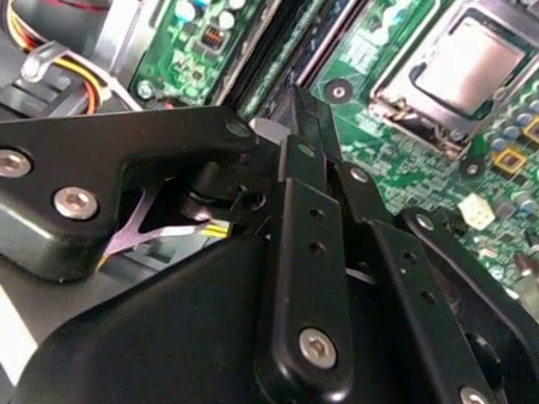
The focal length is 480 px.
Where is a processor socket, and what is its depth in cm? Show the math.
Pixel: (447, 86)
Edges: (404, 131), (520, 5)
Size in the image = sqrt((520 - 404)^2 + (131 - 5)^2) = 171 px
Physical size ≈ 6.7 cm
Depth = focal length * physical size / size in the image = 480 * 6.7 / 171 = 18.8 cm
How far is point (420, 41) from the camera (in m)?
0.190
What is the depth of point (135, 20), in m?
0.205
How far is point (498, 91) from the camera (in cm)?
19.6
